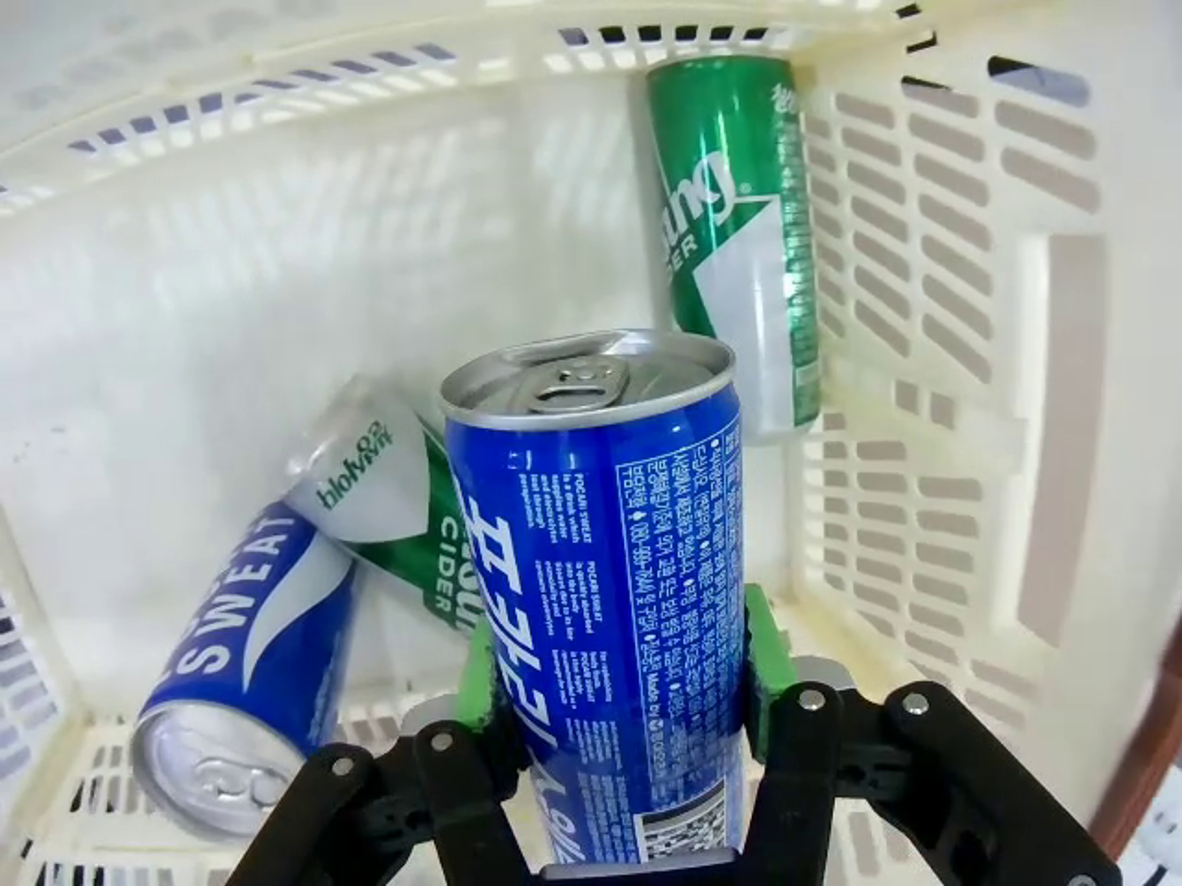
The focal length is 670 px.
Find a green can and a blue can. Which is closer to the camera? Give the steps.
Green can: pixel (737, 222), depth ≈ 20.4 cm
Blue can: pixel (610, 556), depth ≈ 10.1 cm
Compare the depths: 10.1 < 20.4
Closer: blue can
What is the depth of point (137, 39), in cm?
8.8
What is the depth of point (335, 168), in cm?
21.4
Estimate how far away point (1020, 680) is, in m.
0.154
